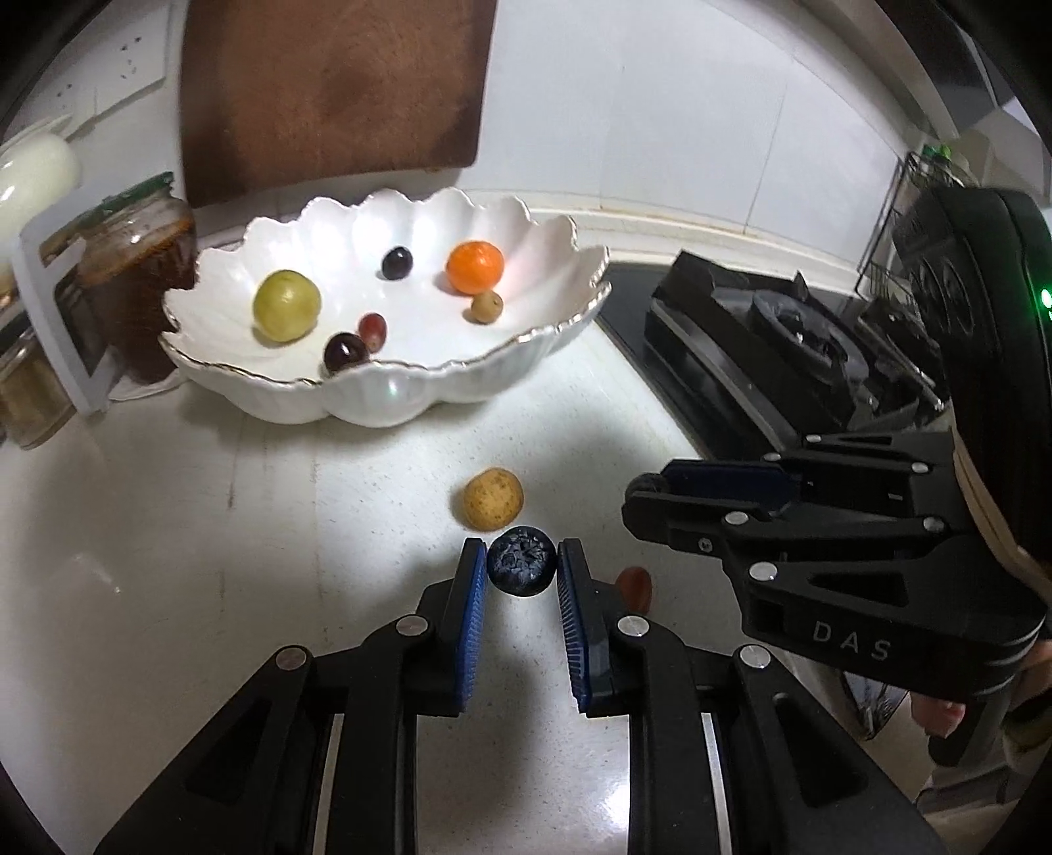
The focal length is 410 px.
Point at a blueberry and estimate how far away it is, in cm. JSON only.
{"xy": [521, 569], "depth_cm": 11.5}
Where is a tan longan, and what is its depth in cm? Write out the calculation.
Pixel: (494, 498)
Opposite edges: (463, 514), (520, 485)
Span in pixels = sqrt((520 - 463)^2 + (514 - 485)^2) = 64 px
Real span ≈ 2.6 cm
Distance from the camera = focal length * real span / span in pixels = 410 * 2.6 / 64 = 16.7 cm
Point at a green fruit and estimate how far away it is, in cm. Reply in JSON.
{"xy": [286, 306], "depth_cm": 21.2}
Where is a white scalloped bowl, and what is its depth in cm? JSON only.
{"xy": [421, 395], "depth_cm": 15.8}
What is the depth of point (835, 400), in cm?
19.4
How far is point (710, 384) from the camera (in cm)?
26.3
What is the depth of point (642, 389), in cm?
25.5
